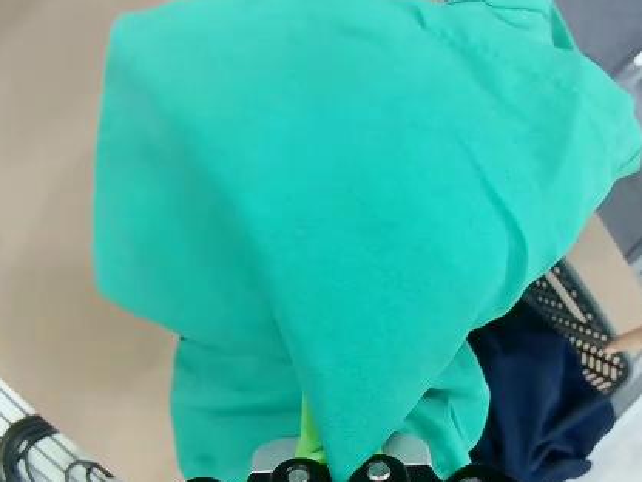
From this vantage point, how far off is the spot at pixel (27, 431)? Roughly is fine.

26 inches.

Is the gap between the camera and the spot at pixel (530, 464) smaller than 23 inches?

Yes.

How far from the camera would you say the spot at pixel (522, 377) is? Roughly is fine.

17 inches.

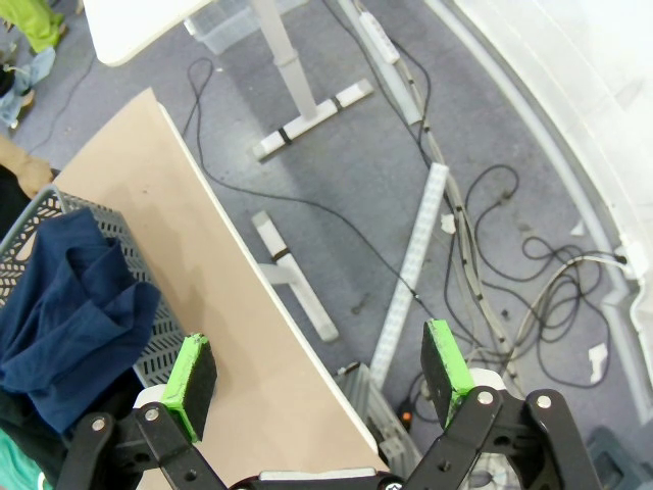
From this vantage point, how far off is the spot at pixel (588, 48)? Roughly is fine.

29 inches.

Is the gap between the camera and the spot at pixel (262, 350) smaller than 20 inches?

Yes.

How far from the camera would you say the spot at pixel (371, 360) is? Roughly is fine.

49 inches.

